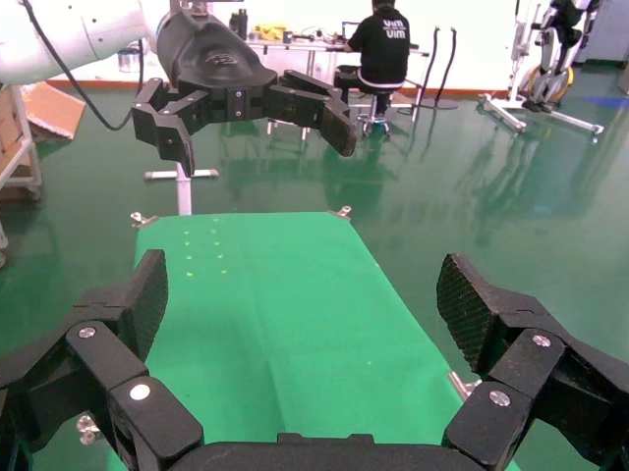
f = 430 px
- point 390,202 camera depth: 291 centimetres
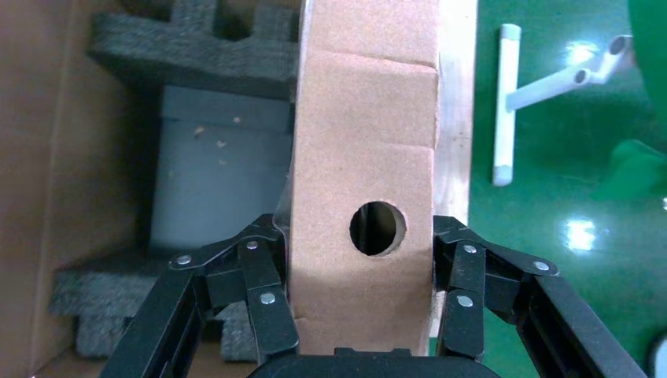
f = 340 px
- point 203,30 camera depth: 37 centimetres
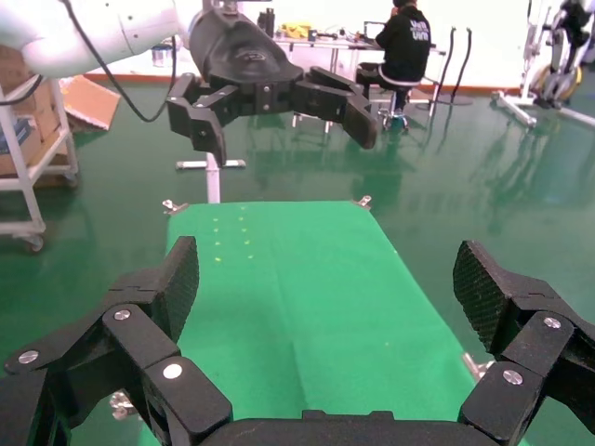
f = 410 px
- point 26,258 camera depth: 195 centimetres
